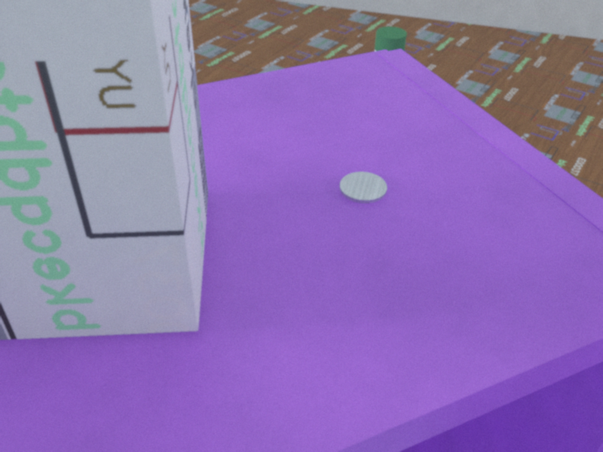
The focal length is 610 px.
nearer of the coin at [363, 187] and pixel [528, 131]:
the coin at [363, 187]
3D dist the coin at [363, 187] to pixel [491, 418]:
17.0 cm
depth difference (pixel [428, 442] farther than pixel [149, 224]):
25.6 cm
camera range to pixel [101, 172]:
14.9 cm
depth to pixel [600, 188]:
185.0 cm
